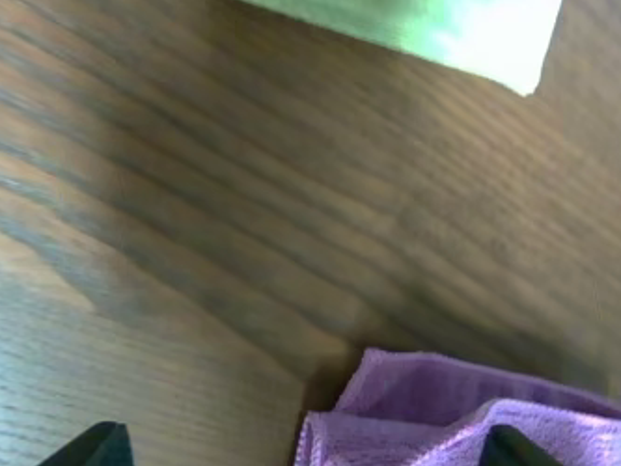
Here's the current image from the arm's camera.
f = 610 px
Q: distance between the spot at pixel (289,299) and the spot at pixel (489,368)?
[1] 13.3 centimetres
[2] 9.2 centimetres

2

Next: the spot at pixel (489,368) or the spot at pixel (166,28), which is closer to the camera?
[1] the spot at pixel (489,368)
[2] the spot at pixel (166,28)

2

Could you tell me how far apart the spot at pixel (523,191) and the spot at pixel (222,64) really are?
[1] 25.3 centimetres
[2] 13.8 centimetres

2

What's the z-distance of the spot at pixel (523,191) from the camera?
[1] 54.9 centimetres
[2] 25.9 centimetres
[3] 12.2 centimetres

2

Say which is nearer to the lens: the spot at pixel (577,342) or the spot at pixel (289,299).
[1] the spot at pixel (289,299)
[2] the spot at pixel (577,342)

1

